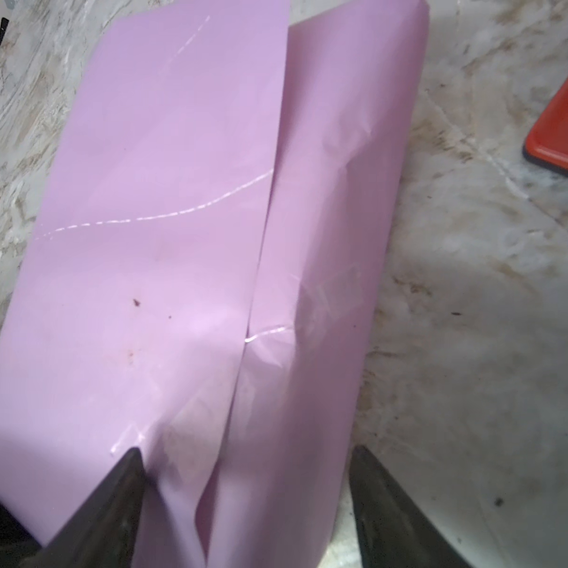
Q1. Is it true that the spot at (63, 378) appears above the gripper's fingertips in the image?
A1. Yes.

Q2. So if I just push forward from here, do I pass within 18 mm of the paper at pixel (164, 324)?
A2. No.

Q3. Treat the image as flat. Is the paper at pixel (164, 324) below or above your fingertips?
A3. Above.

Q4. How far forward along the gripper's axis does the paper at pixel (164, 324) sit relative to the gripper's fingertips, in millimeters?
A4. 24 mm.

